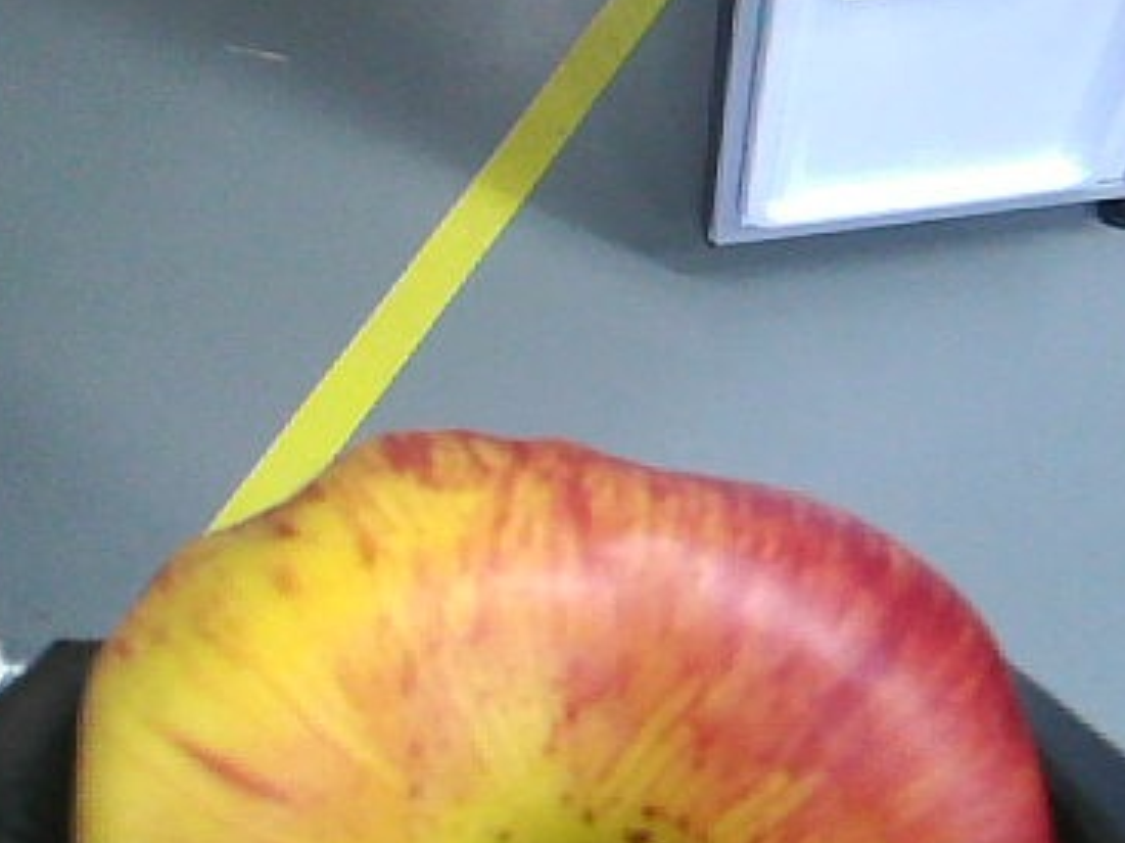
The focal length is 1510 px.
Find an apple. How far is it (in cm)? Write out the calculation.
Pixel: (565, 804)
Edge pixels: (78, 798), (1043, 798)
Span in the image = 1043 − 78 = 965 px
Real span ≈ 6.0 cm
Depth = focal length × real span ÷ span in the image = 1510 × 6.0 ÷ 965 = 9.4 cm
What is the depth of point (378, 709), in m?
0.093
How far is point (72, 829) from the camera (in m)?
0.098
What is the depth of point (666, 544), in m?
0.099
